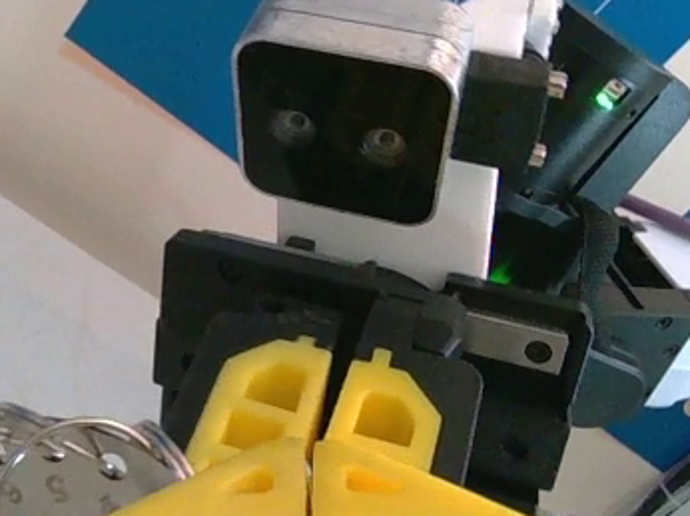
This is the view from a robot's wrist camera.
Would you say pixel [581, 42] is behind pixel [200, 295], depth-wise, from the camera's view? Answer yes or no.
yes
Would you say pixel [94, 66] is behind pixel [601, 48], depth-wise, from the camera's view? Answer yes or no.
yes
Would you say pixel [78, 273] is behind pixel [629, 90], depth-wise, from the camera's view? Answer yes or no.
yes
